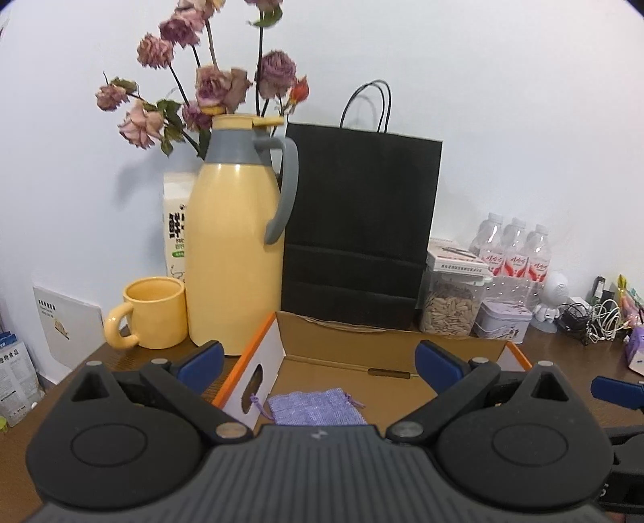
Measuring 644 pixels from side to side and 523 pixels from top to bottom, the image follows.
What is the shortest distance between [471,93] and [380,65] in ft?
0.637

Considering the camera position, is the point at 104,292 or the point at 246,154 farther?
the point at 104,292

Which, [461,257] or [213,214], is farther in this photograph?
[461,257]

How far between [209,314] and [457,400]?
0.352 meters

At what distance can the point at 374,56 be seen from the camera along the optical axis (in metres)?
0.478

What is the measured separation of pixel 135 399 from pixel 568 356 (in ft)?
2.206

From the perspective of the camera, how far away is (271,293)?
395 mm

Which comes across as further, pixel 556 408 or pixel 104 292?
pixel 104 292

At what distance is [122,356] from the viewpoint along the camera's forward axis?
0.337m

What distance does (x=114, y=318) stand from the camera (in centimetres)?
31.5

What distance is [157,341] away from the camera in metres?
0.369

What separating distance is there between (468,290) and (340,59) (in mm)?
496

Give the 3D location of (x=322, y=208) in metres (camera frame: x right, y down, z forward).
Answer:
(0.003, -0.097, 0.477)

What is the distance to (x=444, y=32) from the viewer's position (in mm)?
439

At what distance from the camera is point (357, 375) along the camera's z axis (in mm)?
378

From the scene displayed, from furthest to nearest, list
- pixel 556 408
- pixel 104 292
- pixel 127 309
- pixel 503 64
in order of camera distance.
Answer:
pixel 104 292
pixel 503 64
pixel 127 309
pixel 556 408

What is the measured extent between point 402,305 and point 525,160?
16.48 inches

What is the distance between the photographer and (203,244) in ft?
1.137

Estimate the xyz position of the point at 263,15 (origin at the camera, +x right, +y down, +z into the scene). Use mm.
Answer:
(-71, -321, 273)

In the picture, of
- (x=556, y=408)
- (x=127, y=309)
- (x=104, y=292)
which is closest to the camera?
(x=556, y=408)

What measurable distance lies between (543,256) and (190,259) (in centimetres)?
66.0

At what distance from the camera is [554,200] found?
0.516 metres

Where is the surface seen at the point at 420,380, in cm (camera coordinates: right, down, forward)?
(13.6, 15.1, 37.2)
